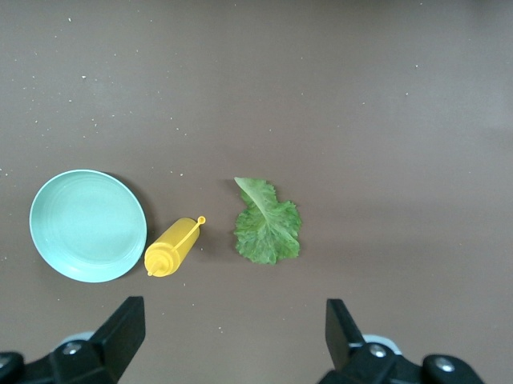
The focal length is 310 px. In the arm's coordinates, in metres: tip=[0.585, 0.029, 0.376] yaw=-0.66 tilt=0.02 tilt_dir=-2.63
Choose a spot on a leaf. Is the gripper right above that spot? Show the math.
Leaf: at (268, 227)
Where the gripper would land: (252, 198)
Error right in the picture: about 0.027 m
Error up in the picture: about -0.049 m
Picture right, in the arm's axes = (cos(yaw), sin(yaw)) = (cos(-0.66), sin(-0.66)) = (0.790, -0.613)
Picture up, in the arm's axes = (-sin(yaw), cos(yaw)) = (0.613, 0.790)
Move = error right * picture right + error up * picture up = 0.027 * (0.790, -0.613) + (-0.049) * (0.613, 0.790) = (-0.009, -0.055) m
Goal = tip + move = (0.585, 0.029) + (-0.009, -0.055) = (0.576, -0.026) m
Distance to move = sqrt((-0.009)^2 + (-0.055)^2) = 0.056 m
Lined up (within 0.02 m)? 0.056 >= 0.02, so no
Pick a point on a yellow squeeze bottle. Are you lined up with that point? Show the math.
Yellow squeeze bottle: at (166, 254)
Where the gripper would land: (252, 198)
Error right in the picture: about -0.109 m
Error up in the picture: about -0.048 m
Picture right, in the arm's axes = (cos(yaw), sin(yaw)) = (cos(-0.66), sin(-0.66)) = (0.790, -0.613)
Picture up, in the arm's axes = (-sin(yaw), cos(yaw)) = (0.613, 0.790)
Move = error right * picture right + error up * picture up = -0.109 * (0.790, -0.613) + (-0.048) * (0.613, 0.790) = (-0.116, 0.029) m
Goal = tip + move = (0.585, 0.029) + (-0.116, 0.029) = (0.469, 0.058) m
Distance to move = sqrt((-0.116)^2 + 0.029^2) = 0.120 m
Lined up (within 0.02 m)? 0.120 >= 0.02, so no
